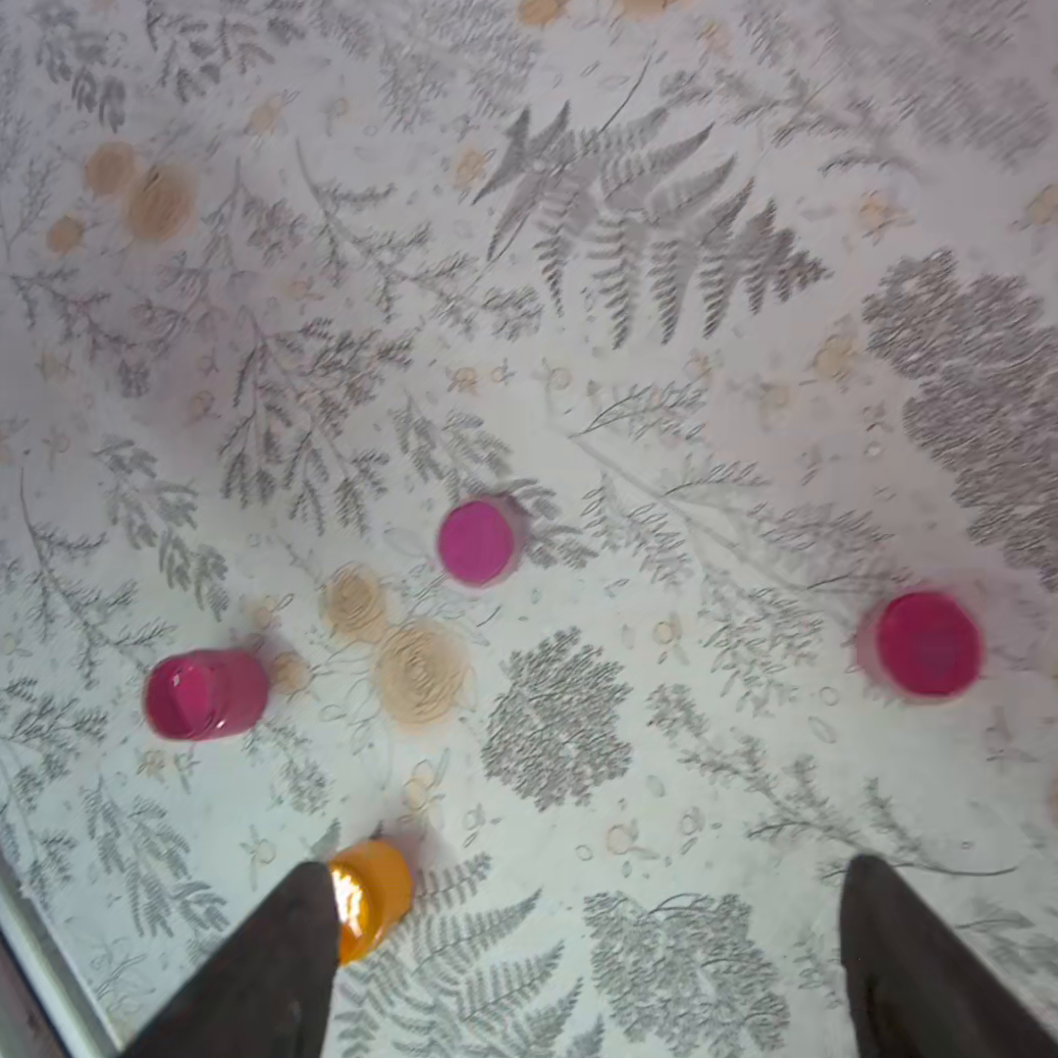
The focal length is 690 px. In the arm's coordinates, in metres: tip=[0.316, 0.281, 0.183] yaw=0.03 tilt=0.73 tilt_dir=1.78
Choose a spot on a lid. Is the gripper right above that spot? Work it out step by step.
Lid: pixel (928, 644)
Going straight down, the gripper lands at: (656, 780)
Offset right in the image ≈ 0.089 m
Offset up in the image ≈ 0.043 m
Image right, in the arm's axes = (cos(yaw), sin(yaw)) = (cos(0.03), sin(0.03)) = (1.000, 0.030)
Image up, in the arm's axes = (-sin(yaw), cos(yaw)) = (-0.030, 1.000)
Move = offset right × image right + offset up × image up = 0.089 × (1.000, 0.030) + 0.043 × (-0.030, 1.000) = (0.088, 0.046) m
New position = tip + move = (0.316, 0.281) + (0.088, 0.046) = (0.404, 0.327) m
Length of the move = √(0.088² + 0.046²) = 0.099 m
Lined up (within 0.02 m)? 0.099 ≥ 0.02, so no
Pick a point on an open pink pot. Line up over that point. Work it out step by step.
Open pink pot: pixel (204, 692)
Going straight down, the gripper lands at: (656, 780)
Offset right in the image ≈ -0.167 m
Offset up in the image ≈ 0.028 m
Image right, in the arm's axes = (cos(yaw), sin(yaw)) = (cos(0.03), sin(0.03)) = (1.000, 0.030)
Image up, in the arm's axes = (-sin(yaw), cos(yaw)) = (-0.030, 1.000)
Move = offset right × image right + offset up × image up = -0.167 × (1.000, 0.030) + 0.028 × (-0.030, 1.000) = (-0.168, 0.023) m
New position = tip + move = (0.316, 0.281) + (-0.168, 0.023) = (0.148, 0.304) m
Length of the move = √((-0.168)² + 0.023²) = 0.170 m
Already lined up (within 0.02 m)? 0.170 ≥ 0.02, so no
